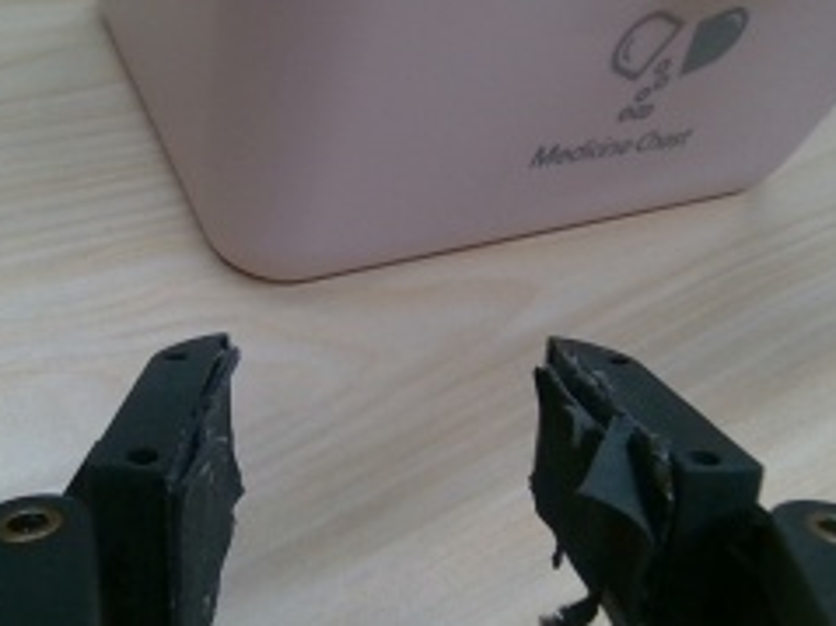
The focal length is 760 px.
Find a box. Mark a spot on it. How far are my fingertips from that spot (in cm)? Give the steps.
Where the fingertips would meet: pixel (389, 410), depth ≈ 11.4 cm
Box: pixel (421, 96), depth ≈ 15.9 cm
Ahead = object depth - fingertip depth = 15.9 - 11.4 = 4.5 cm
Right of the fingertips ≈ 1.1 cm
Down from the fingertips ≈ -6.3 cm
Straight-line distance = sqrt(ahead^2 + right^2 + down^2) = sqrt(4.5^2 + 1.1^2 + (-6.3)^2) = 7.8 cm
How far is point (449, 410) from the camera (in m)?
0.18
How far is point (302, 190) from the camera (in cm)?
17.1
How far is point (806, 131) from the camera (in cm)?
24.3
